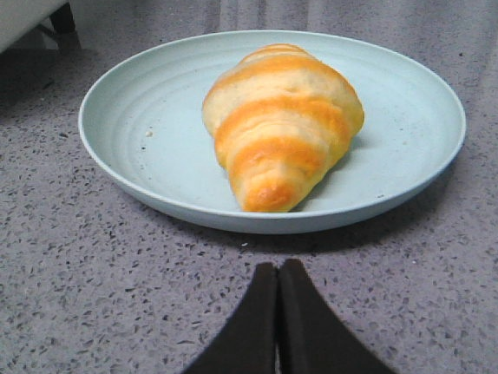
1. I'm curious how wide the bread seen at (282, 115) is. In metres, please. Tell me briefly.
Maybe 0.076 m.
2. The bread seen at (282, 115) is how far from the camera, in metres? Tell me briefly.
Roughly 0.195 m.
